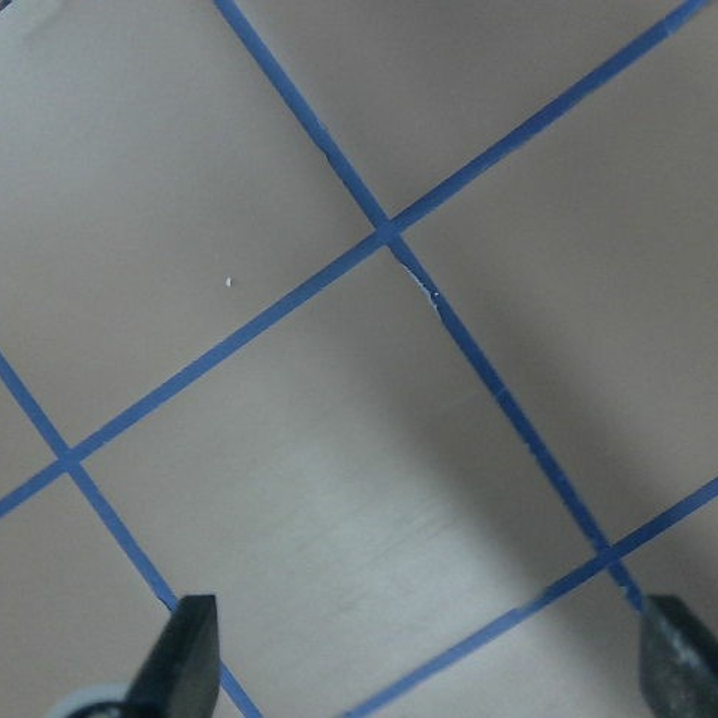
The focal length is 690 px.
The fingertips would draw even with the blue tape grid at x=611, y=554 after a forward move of 25.7 cm.
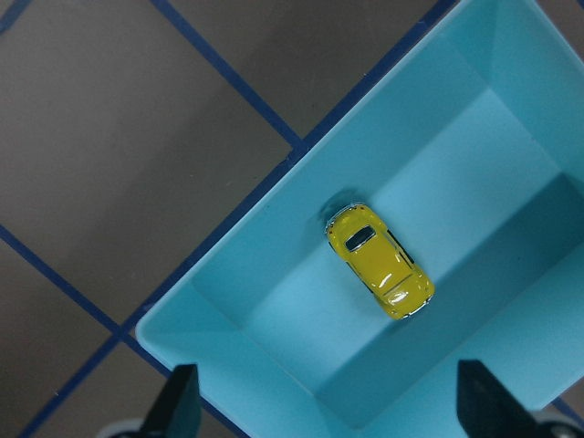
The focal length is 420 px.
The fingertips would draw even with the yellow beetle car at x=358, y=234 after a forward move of 17.3 cm.
